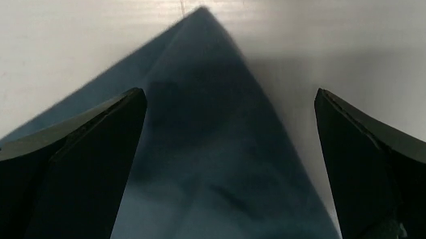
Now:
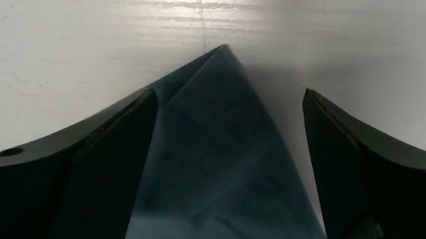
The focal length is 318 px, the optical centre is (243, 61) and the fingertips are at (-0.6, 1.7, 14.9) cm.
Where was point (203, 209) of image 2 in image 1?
[196, 175]
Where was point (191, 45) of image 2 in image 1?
[170, 12]
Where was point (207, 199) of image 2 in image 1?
[199, 168]
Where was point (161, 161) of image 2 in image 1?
[148, 131]
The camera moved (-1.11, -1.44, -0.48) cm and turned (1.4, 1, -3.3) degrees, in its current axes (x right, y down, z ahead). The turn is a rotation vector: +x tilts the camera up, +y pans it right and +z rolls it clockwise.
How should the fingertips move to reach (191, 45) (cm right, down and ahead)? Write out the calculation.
Match in image 1: (170, 12)
Lens distortion: small
With the camera's turn undone = (170, 12) rotated by (-1.4, -1, 3.3) degrees = (167, 15)
Parallax in y = 15 − 45 = -30 px
Pixels from centre = 15 − 61 = -46 px
Depth = (focal length × move down − pixels from centre × move ahead) ÷ parallax = (318 × (-1.44) − (-46) × (-0.48)) ÷ (-30) = (-457.92 − 22.08) ÷ (-30) = -480 ÷ (-30) = 16.0 cm
Right of the camera = (x − centre x) × depth ÷ focal length = (191 − 243) × 16.0 ÷ 318 = -2.6 cm
Down from the camera = (y − centre y) × depth ÷ focal length = (45 − 61) × 16.0 ÷ 318 = -0.8 cm
Offset = (right, down, depth) − fingertips = (-2.6, -0.8, 16.0) − (-0.6, 1.7, 14.9) = (-2.0, -2.5, 1.1) cm
Between the fingers? no
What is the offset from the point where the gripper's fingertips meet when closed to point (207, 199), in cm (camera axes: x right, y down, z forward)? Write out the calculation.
Match in image 1: (199, 168)
Lens distortion: small
With the camera's turn undone = (199, 168) rotated by (-1.4, -1, 3.3) degrees = (187, 174)
Parallax in y = 174 − 199 = -25 px
Pixels from centre = 174 − 61 = 113 px
Depth = (focal length × move down − pixels from centre × move ahead) ÷ parallax = (318 × (-1.44) − 113 × (-0.48)) ÷ (-25) = (-457.92 − (-54.24)) ÷ (-25) = -403.68 ÷ (-25) = 16.1 cm
Right of the camera = (x − centre x) × depth ÷ focal length = (207 − 243) × 16.1 ÷ 318 = -1.8 cm
Down from the camera = (y − centre y) × depth ÷ focal length = (199 − 61) × 16.1 ÷ 318 = 7.0 cm
Offset = (right, down, depth) − fingertips = (-1.8, 7.0, 16.1) − (-0.6, 1.7, 14.9) = (-1.2, 5.3, 1.2) cm
Between the fingers? no
